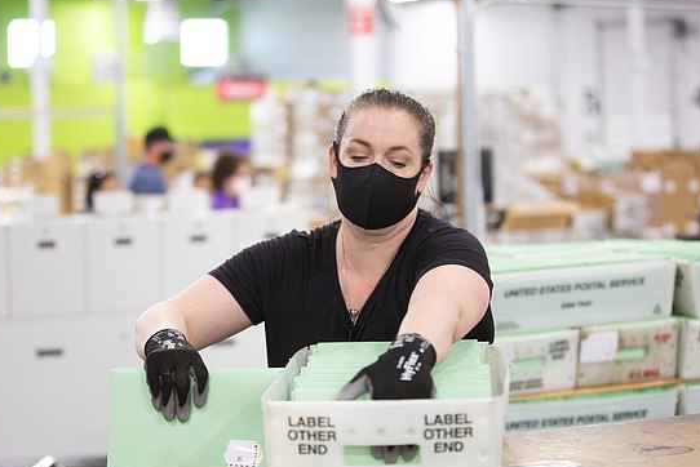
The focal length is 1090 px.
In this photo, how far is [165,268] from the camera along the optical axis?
6.56 metres

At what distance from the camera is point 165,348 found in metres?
2.06

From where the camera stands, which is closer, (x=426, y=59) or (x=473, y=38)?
(x=473, y=38)

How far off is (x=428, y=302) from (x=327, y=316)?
41 cm

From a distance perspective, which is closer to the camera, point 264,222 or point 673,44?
point 264,222

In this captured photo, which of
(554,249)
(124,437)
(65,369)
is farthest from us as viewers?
(65,369)

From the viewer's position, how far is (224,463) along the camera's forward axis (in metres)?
2.05

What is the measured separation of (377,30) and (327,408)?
22268 millimetres

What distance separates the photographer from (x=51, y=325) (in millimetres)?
6285

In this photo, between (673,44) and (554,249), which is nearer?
(554,249)

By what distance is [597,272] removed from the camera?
347cm

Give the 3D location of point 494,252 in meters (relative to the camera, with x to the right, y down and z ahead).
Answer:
(0.51, 0.07, 3.86)

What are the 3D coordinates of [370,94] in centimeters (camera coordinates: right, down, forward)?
(4, -30, 236)

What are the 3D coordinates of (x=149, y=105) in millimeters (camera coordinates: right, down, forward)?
(-4375, -2799, 23838)

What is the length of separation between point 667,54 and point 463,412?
23.2m

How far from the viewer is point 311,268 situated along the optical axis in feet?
8.13

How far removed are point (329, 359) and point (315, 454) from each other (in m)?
0.32

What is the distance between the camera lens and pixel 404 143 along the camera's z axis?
230 centimetres

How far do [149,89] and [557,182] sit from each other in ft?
39.8

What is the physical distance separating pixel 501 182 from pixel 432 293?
363 inches

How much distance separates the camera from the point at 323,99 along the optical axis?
1429 centimetres

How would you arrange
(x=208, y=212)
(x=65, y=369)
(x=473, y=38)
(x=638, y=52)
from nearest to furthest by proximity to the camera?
(x=473, y=38)
(x=65, y=369)
(x=208, y=212)
(x=638, y=52)

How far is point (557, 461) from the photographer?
213 centimetres
